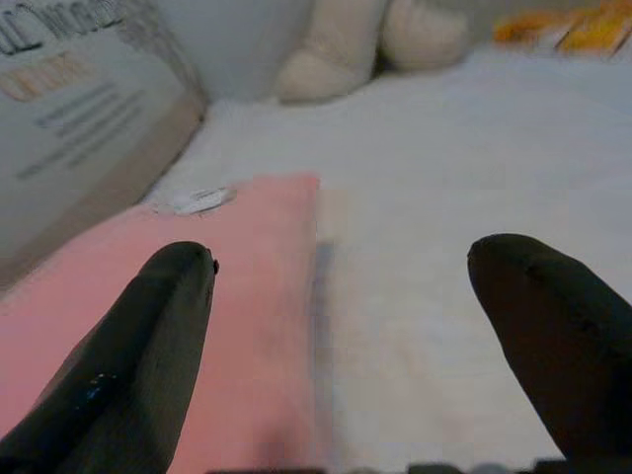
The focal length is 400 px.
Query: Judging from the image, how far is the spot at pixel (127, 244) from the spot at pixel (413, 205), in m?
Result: Approximately 0.312 meters.
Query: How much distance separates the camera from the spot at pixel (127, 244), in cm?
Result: Estimated at 30.6 centimeters.
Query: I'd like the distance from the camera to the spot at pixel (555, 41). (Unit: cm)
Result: I'd say 89.0 centimeters.
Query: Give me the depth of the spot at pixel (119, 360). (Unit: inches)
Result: Somewhere near 2.4 inches.
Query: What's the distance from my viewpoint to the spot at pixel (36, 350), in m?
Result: The camera is 0.219 meters from the spot at pixel (36, 350).
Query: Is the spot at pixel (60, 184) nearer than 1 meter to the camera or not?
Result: Yes
